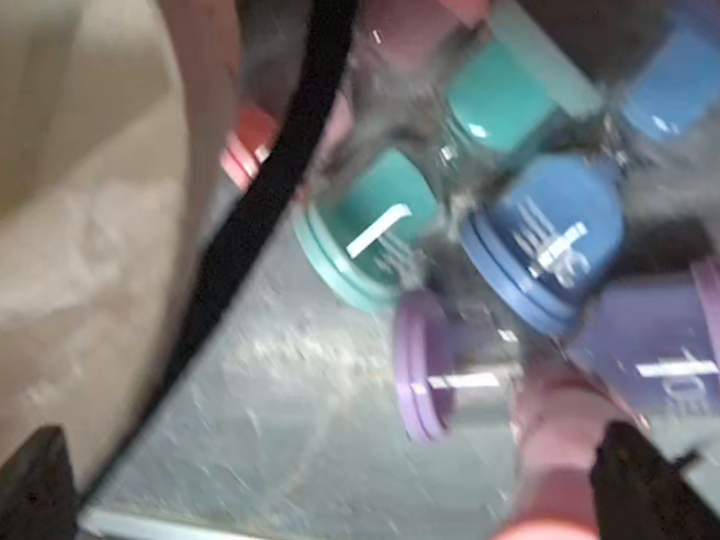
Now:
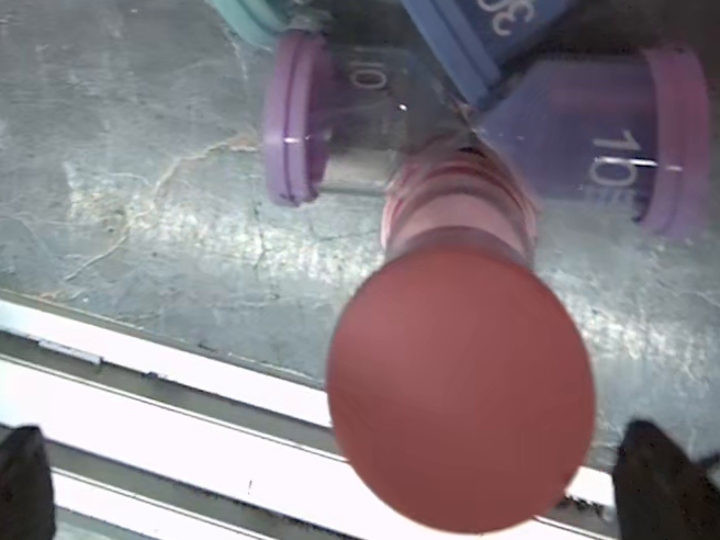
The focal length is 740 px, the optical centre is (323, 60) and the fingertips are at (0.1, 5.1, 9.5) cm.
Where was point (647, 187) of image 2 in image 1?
[716, 392]
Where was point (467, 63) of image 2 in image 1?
[541, 312]
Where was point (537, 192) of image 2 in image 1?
[628, 403]
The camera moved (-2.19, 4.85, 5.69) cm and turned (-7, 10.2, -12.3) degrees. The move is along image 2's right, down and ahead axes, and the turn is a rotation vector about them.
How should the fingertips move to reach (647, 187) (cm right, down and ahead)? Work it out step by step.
Same point in image 1: (716, 392)
Lens distortion: small
With the camera's turn undone = (716, 392) rotated by (7, -10.2, 12.3) degrees = (487, 325)
Shift in x = 487 - 647 = -160 px
Pixels from centre = 487 - 323 = 164 px
Depth = (focal length × move right - pixels from centre × move ahead) / shift = (740 × (-2.19) - 164 × 5.69) / (-160) = (-1620.6 - 933.16) / (-160) = -2553.76 / (-160) = 16.0 cm
Right of the camera ≈ 7.0 cm
Down from the camera ≈ 2.5 cm
Offset = (right, down, depth) - fingertips = (7.0, 2.5, 16.0) - (0.1, 5.1, 9.5) = (6.9, -2.6, 6.5) cm
Would closing now pinch that exact spot? no
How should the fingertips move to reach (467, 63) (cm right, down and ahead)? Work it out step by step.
Same point in image 1: (541, 312)
Lens distortion: small, but non-square pixels can throw off triangulation
Depth ≈ 17.2 cm
Right of the camera = (x - centre x) × depth / focal length = (467 - 323) × 17.2 / 740 = 3.3 cm
Down from the camera = (y - centre y) × depth / focal length = (63 - 60) × 17.2 / 740 = 0.1 cm
Offset = (right, down, depth) - fingertips = (3.3, 0.1, 17.2) - (0.1, 5.1, 9.5) = (3.2, -5.0, 7.7) cm
Would closing now pinch that exact spot? no
